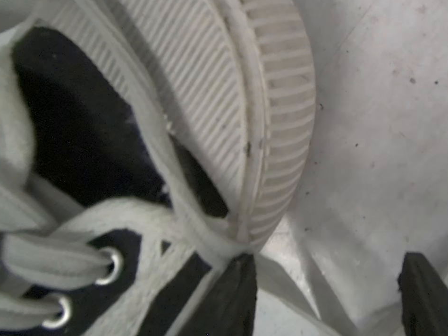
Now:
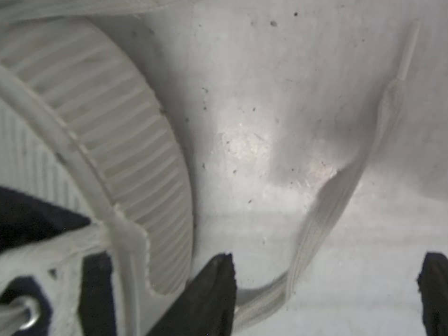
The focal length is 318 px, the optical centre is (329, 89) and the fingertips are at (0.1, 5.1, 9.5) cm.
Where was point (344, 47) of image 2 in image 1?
out of view
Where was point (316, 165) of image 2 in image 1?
[388, 223]
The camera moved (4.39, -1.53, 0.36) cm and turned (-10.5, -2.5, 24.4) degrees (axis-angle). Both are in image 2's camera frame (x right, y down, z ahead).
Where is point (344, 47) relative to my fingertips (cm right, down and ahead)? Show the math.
Same point in image 1: out of view, so can't triangulate
Depth ~ 10.3 cm
Right of the camera = (x - centre x) * depth / focal length = (344 - 329) * 10.3 / 318 = 0.5 cm
Down from the camera = (y - centre y) * depth / focal length = (47 - 89) * 10.3 / 318 = -1.4 cm
From the fingertips = (right, down, depth) - fingertips = (0.5, -1.4, 10.3) - (0.1, 5.1, 9.5) = (0.4, -6.5, 0.8) cm
Would closing now pinch that exact spot? no
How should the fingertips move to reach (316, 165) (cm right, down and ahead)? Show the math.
Same point in image 1: (388, 223)
Lens distortion: small
Without the rotation = (388, 223) rotated by (10.5, 2.5, -24.4) degrees = (435, 124)
Shift in x = 435 - 316 = 119 px
Pixels from centre = 435 - 329 = 106 px
Depth = (focal length * move right - pixels from centre * move ahead) / shift = (318 * 4.39 - 106 * 0.36) / 119 = (1396.02 - 38.16) / 119 = 1357.86 / 119 = 11.4 cm
Right of the camera ~ -0.5 cm
Down from the camera ~ 2.5 cm
From the fingertips = (right, down, depth) - fingertips = (-0.5, 2.5, 11.4) - (0.1, 5.1, 9.5) = (-0.6, -2.6, 1.9) cm
Would closing now pinch that exact spot? no
